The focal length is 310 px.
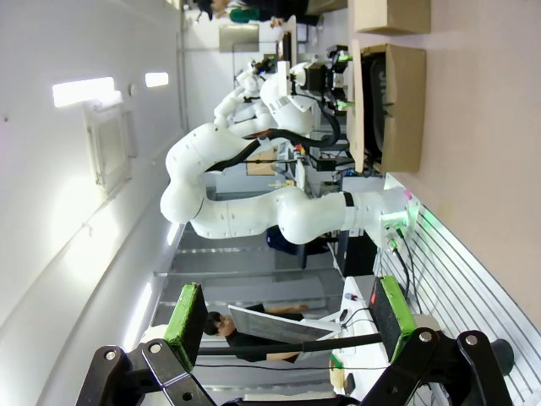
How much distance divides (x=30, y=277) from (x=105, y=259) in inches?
38.95

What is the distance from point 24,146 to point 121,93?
1.638 metres

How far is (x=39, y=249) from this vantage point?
1.642m

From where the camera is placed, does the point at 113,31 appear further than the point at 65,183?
Yes

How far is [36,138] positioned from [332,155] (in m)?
2.286

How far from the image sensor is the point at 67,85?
1.942 m

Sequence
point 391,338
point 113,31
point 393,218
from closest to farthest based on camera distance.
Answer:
point 391,338 → point 393,218 → point 113,31

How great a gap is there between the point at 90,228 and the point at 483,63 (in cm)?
270.2

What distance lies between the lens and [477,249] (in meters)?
0.384

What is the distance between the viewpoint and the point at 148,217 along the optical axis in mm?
3615

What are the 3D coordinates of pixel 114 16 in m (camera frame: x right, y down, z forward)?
(-1.686, -2.084, 2.553)

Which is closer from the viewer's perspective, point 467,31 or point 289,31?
point 467,31

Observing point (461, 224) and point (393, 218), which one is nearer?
point (461, 224)

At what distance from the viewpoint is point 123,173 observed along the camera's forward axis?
9.867ft

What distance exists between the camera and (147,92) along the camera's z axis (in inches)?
143.30

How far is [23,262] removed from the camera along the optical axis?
1466mm

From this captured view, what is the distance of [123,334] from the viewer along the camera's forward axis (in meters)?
2.643

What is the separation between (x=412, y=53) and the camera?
46.5cm

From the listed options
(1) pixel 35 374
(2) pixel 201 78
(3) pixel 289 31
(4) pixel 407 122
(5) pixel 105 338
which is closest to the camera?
(4) pixel 407 122

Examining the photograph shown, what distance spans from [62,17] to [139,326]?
3.031 metres

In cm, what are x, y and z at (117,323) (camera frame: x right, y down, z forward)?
(-146.9, 108.9, 255.5)

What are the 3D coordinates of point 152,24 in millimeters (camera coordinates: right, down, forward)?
(-1697, -2652, 3641)

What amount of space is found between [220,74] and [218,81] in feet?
0.489
